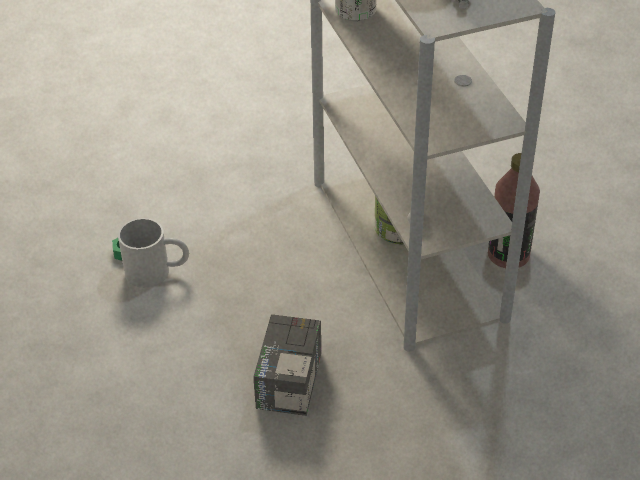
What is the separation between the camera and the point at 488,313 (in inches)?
72.10

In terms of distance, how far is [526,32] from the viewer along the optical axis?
7.786 ft

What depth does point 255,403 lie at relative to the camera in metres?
1.705

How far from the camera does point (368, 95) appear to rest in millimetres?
1927

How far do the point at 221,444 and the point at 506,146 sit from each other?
2.591ft

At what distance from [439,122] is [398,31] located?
21.5 centimetres

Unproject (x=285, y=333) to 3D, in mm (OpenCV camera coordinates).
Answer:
(-49, 134, 1720)

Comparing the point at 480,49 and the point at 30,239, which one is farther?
the point at 480,49

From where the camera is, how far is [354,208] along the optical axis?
2.004 metres

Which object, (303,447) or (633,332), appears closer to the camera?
(303,447)

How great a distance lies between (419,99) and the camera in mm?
1463

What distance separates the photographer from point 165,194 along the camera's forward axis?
2.045m

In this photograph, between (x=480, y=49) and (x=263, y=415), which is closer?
(x=263, y=415)

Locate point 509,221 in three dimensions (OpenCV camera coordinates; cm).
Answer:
(27.0, -2.6, 171.3)

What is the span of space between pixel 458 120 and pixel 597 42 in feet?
2.846

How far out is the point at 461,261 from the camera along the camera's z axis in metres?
1.912

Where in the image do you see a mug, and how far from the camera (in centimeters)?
[147, 252], 183.8 centimeters

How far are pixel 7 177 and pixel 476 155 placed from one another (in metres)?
0.816
